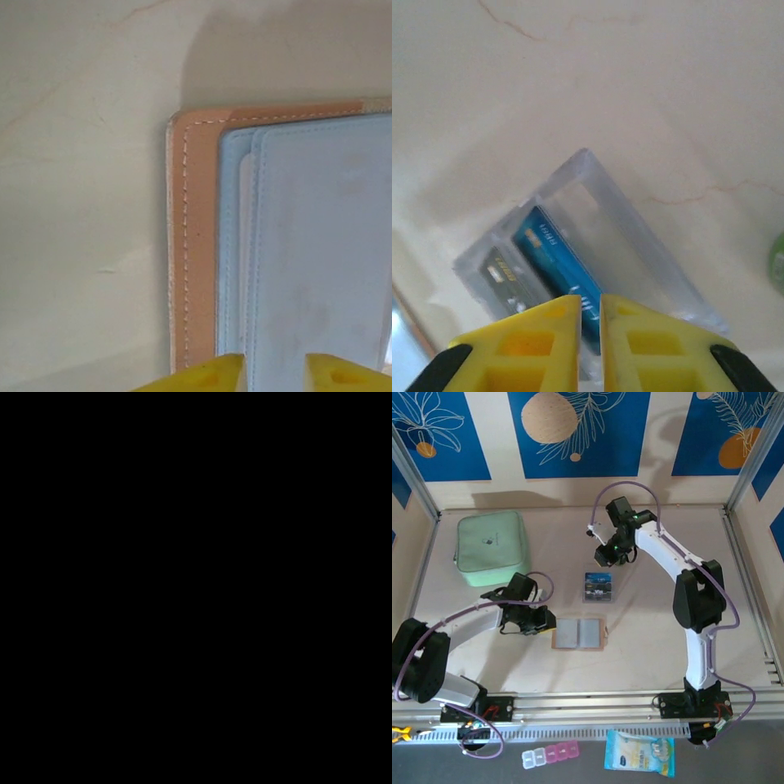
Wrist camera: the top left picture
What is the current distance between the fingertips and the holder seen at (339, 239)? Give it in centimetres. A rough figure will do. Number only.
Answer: 5
